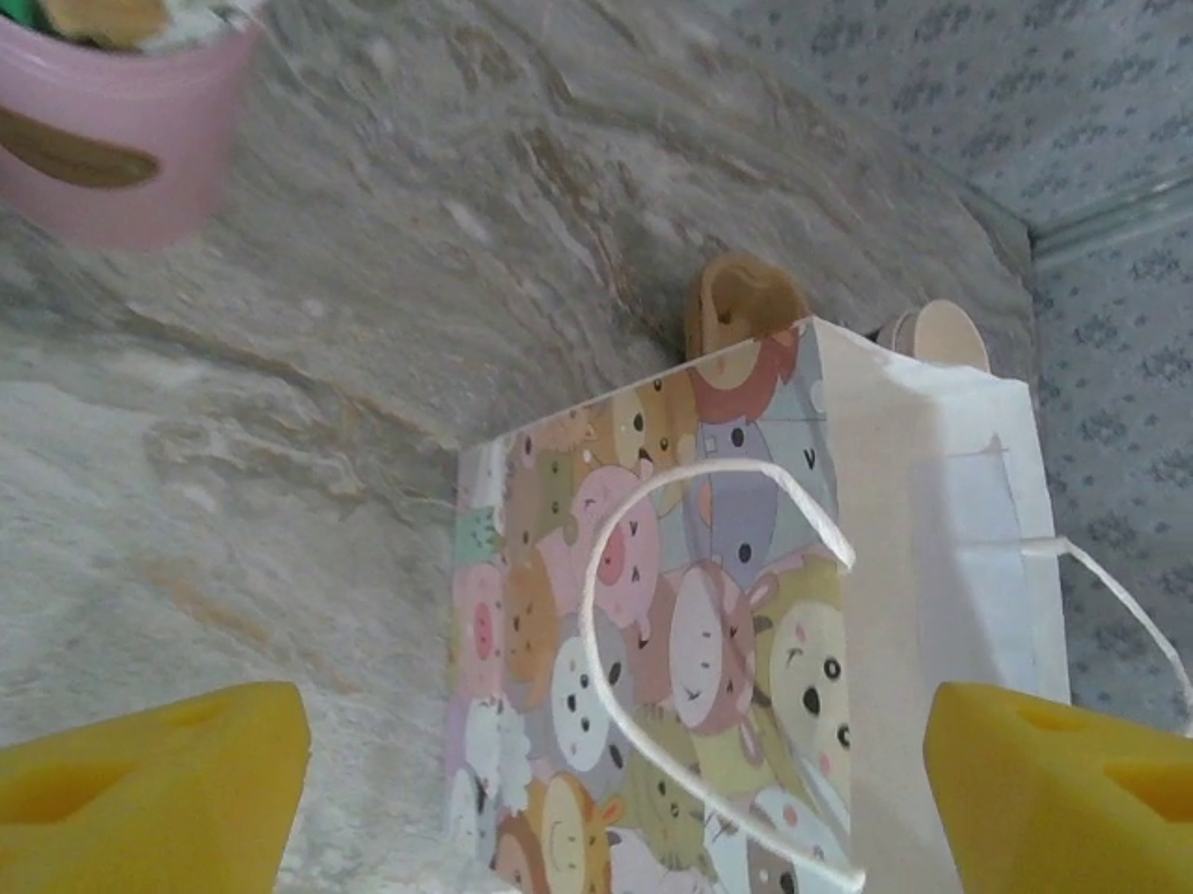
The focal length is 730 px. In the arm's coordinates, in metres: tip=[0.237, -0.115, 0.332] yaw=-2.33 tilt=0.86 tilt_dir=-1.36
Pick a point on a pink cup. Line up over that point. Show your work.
Pink cup: at (122, 140)
Going straight down, the gripper lands at: (260, 644)
Gap right in the image ≈ -0.079 m
Gap up in the image ≈ 0.182 m
Image right, in the arm's axes = (cos(yaw), sin(yaw)) = (cos(-2.33), sin(-2.33)) = (-0.688, -0.725)
Image up, in the arm's axes = (-sin(yaw), cos(yaw)) = (0.725, -0.688)
Move = gap right × image right + gap up × image up = -0.079 × (-0.688, -0.725) + 0.182 × (0.725, -0.688) = (0.186, -0.068) m
Goal = tip + move = (0.237, -0.115) + (0.186, -0.068) = (0.423, -0.183) m
Length of the move = √(0.186² + (-0.068)²) = 0.198 m
Lined up before the move (within 0.02 m)? 0.198 ≥ 0.02, so no
